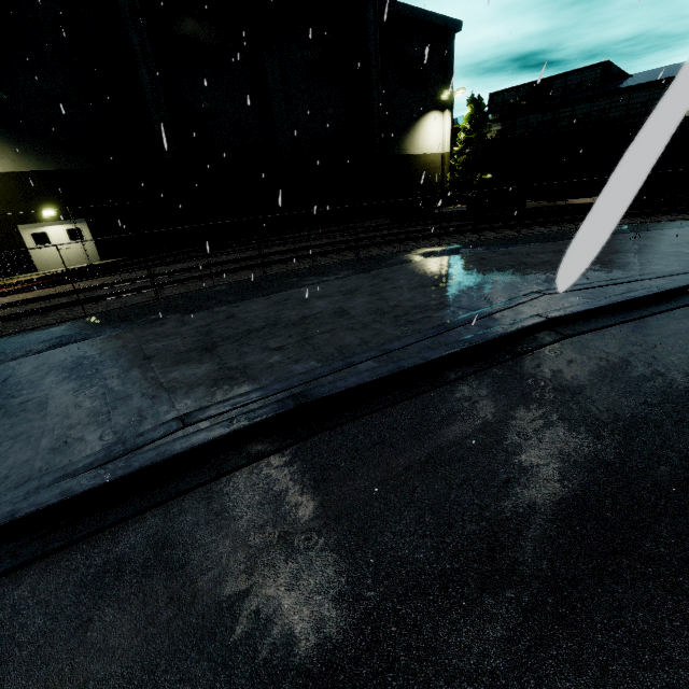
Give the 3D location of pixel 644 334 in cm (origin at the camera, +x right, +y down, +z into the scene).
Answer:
(544, -19, 625)

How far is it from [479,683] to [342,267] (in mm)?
12300

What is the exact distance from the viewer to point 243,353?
21.4ft

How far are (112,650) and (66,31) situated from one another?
2645 cm

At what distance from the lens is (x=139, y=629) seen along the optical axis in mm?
2670

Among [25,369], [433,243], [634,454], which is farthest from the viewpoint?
[433,243]

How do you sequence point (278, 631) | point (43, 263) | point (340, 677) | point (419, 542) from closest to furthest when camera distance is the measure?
point (340, 677), point (278, 631), point (419, 542), point (43, 263)

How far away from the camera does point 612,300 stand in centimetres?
713

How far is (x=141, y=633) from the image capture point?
8.66 ft

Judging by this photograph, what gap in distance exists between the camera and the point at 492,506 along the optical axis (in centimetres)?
335

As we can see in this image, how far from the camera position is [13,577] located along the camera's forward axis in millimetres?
3156

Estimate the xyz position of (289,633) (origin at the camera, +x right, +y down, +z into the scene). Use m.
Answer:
(-0.41, 2.14, 2.55)

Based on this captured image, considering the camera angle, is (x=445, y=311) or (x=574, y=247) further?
(x=445, y=311)

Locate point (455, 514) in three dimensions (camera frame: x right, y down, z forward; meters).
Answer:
(1.07, 1.63, 3.31)

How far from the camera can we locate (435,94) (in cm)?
3388

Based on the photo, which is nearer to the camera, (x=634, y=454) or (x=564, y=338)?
(x=634, y=454)

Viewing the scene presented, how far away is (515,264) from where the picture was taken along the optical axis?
419 inches

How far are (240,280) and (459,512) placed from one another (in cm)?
1124

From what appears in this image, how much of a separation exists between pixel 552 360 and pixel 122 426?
6.64 m

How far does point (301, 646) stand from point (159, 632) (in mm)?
1122

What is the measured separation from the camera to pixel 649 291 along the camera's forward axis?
24.4 ft

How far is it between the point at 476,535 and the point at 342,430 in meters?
2.02

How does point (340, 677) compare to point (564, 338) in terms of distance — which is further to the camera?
point (564, 338)
